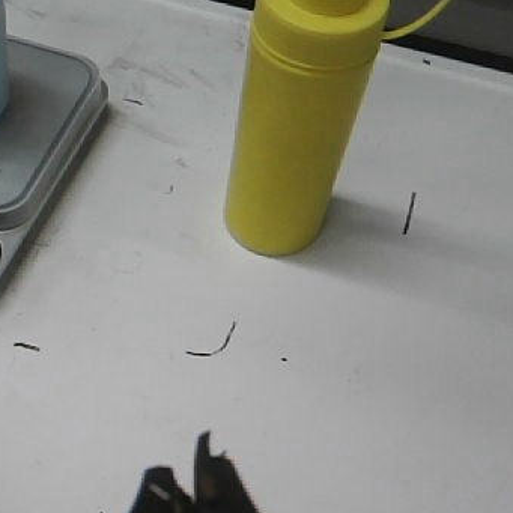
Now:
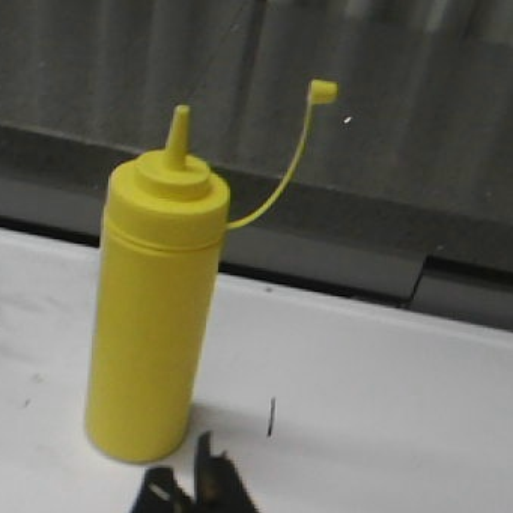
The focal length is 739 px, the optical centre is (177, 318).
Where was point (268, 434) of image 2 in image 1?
[403, 232]
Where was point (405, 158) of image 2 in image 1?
out of view
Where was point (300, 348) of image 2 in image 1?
[449, 134]
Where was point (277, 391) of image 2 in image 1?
[420, 184]
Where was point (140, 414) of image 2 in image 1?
[277, 215]
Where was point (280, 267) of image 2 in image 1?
[443, 34]
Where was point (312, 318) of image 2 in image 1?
[469, 98]
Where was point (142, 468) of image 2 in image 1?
[274, 261]
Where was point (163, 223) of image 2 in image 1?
[315, 40]
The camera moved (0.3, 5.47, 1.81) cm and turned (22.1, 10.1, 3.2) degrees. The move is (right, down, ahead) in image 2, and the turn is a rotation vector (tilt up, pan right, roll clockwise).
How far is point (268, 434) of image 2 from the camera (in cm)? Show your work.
Same point in image 1: (403, 232)
Lens distortion: small
With the camera's turn undone = (403, 232) rotated by (-22.1, -10.1, -3.2) degrees = (272, 512)
Parallax in y = 512 - 434 = 78 px
Pixels from centre = 512 - 318 = 194 px
Depth = (focal length * move down - pixels from centre * move ahead) / parallax = (739 * 5.47 - 194 * 1.81) / 78 = (4042.33 - 351.14) / 78 = 3691.19 / 78 = 47.3 cm
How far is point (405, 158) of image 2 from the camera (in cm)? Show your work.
Same point in image 1: out of view, so can't triangulate
Depth by eye ≈ 64.0 cm
